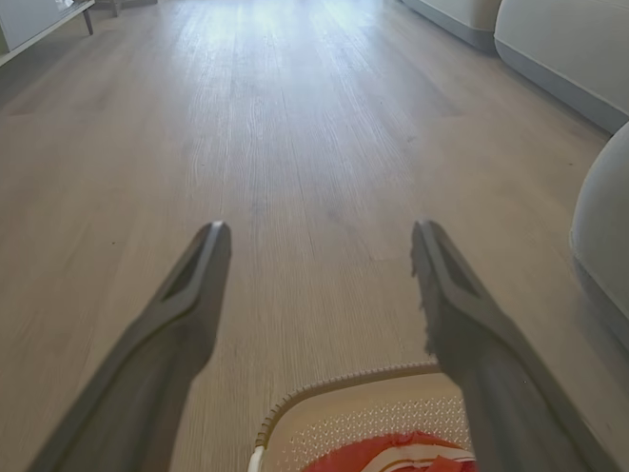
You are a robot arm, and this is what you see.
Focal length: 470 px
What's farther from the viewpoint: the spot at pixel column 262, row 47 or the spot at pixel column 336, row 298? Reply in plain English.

The farther one is the spot at pixel column 262, row 47.

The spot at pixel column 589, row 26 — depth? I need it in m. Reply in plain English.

Estimated at 1.1 meters.

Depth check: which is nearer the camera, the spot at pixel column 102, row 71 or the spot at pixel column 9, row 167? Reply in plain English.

That would be the spot at pixel column 9, row 167.

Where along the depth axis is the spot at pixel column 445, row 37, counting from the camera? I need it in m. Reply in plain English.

About 2.0 meters.

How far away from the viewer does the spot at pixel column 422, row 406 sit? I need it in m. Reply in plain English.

The spot at pixel column 422, row 406 sits about 0.5 meters away.

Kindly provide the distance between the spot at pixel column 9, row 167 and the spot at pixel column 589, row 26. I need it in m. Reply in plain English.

Close to 1.5 meters.

